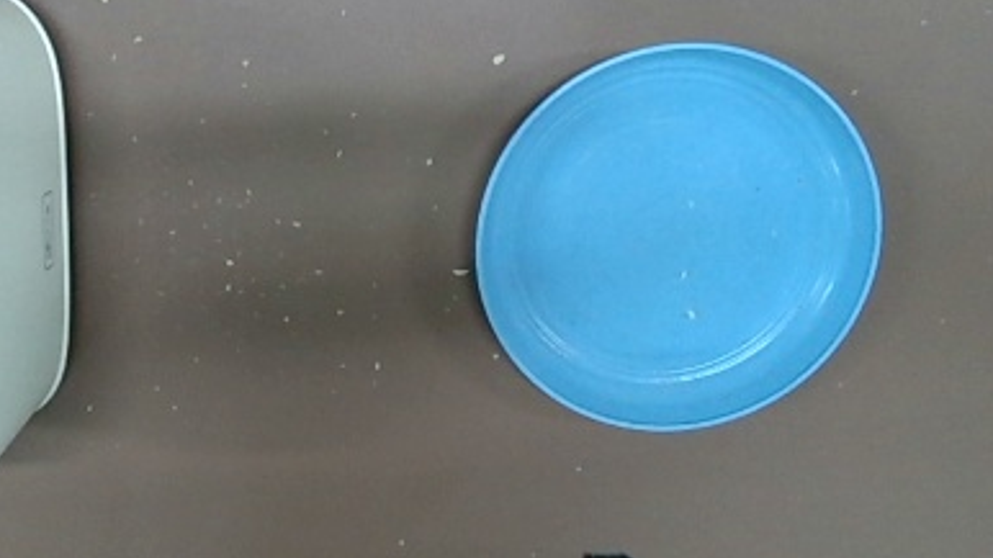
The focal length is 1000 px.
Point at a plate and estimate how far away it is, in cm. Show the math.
Pixel: (680, 232)
Endpoints: (477, 237), (881, 237)
Apparent span = 881 - 477 = 404 px
True span ≈ 19.9 cm
Depth = focal length * true span / apparent span = 1000 * 19.9 / 404 = 49.3 cm
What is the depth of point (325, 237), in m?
0.517
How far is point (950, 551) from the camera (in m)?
0.554
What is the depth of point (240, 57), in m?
0.494
